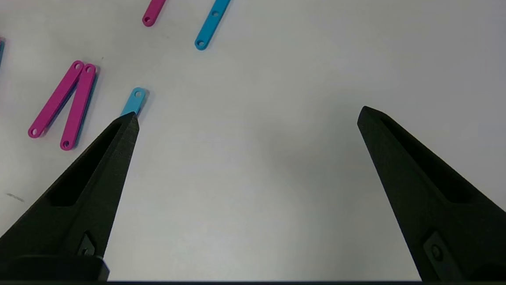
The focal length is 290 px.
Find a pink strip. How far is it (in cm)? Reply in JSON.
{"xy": [85, 86], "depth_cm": 40.9}
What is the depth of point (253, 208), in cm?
34.6
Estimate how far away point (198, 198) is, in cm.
35.9
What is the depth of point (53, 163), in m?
0.401
